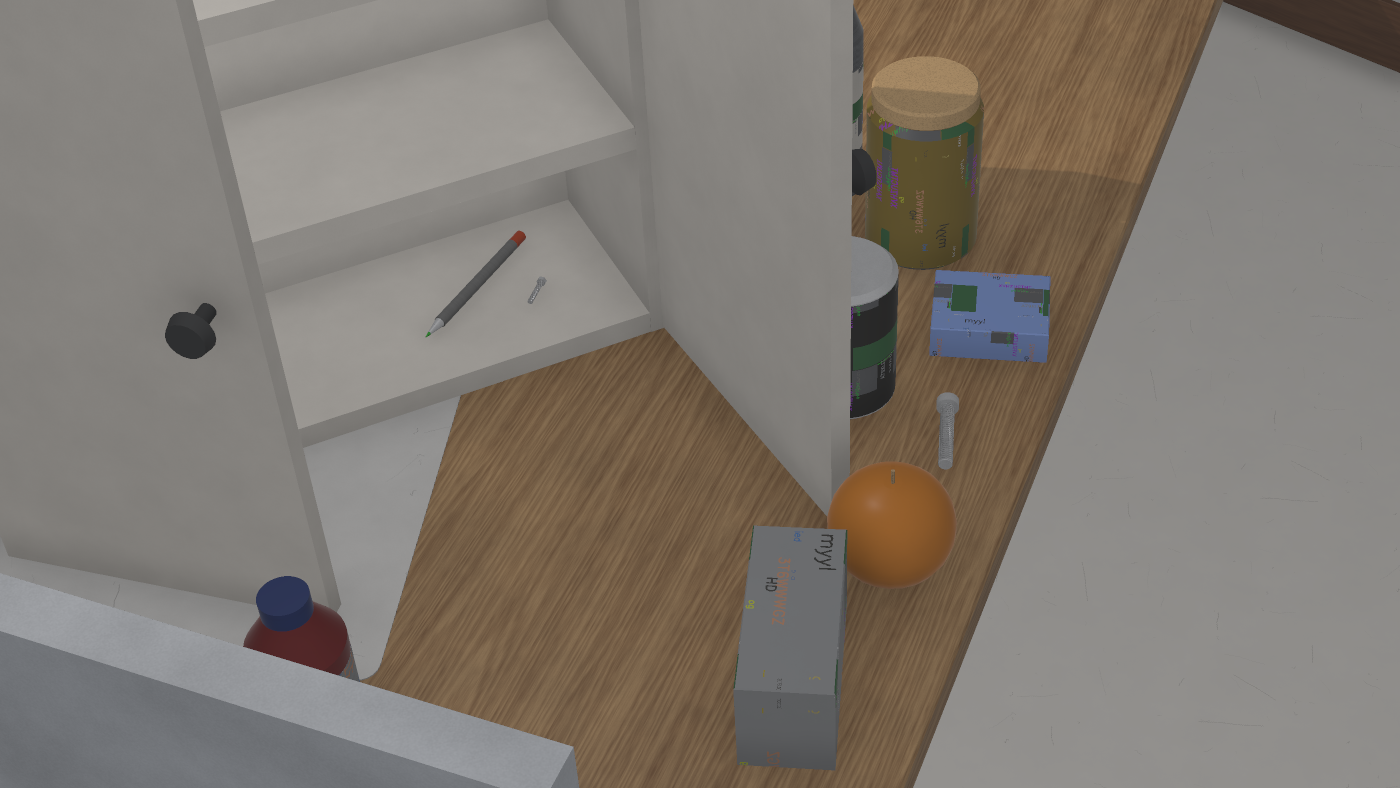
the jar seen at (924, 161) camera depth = 1.43 metres.
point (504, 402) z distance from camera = 1.41 metres.
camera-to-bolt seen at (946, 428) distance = 1.36 metres.
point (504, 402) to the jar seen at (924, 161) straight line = 0.35 metres.
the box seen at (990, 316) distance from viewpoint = 1.42 metres.
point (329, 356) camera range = 1.43 metres.
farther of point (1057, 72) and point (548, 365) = Point (1057, 72).
